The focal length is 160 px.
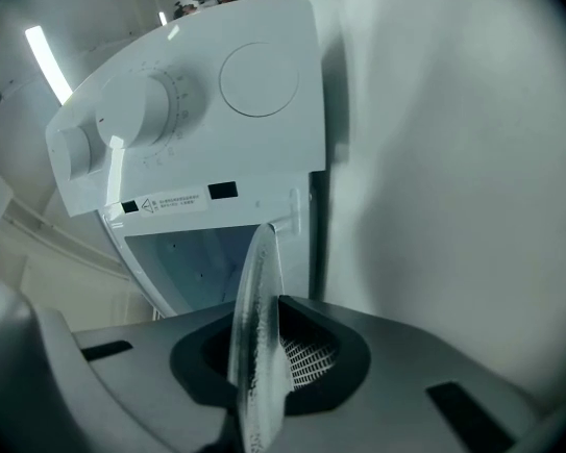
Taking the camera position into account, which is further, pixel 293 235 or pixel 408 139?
pixel 293 235

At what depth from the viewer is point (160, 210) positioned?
0.389 ft

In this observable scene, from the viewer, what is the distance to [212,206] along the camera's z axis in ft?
0.392

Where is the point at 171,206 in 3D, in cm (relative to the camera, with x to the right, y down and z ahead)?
(-9.6, -1.7, 11.7)

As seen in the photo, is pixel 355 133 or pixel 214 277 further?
pixel 214 277

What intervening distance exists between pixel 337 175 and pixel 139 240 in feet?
0.741

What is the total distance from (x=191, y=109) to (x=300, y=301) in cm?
12.6

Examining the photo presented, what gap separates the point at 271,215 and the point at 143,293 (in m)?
0.234

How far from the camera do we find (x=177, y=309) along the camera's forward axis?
8.21 inches

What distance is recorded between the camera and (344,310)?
0.274 feet

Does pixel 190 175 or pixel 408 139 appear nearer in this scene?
pixel 408 139

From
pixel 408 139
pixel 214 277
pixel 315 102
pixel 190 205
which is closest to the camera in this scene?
pixel 408 139

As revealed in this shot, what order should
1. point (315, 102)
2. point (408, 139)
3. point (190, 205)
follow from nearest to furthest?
1. point (408, 139)
2. point (315, 102)
3. point (190, 205)

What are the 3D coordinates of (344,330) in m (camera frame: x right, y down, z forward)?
(0.029, 0.049, 0.064)

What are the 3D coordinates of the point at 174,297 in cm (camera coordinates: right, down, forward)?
(-17.1, 11.5, 20.7)

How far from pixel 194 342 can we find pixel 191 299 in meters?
0.270

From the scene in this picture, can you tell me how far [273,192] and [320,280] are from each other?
0.414ft

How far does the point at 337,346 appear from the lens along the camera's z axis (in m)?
0.058

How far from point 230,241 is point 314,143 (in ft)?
1.393

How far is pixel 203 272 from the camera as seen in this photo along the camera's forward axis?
1.152ft

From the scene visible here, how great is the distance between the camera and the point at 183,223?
0.413 feet

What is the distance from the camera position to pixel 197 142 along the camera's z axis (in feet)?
0.217

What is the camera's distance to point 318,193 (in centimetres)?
14.2
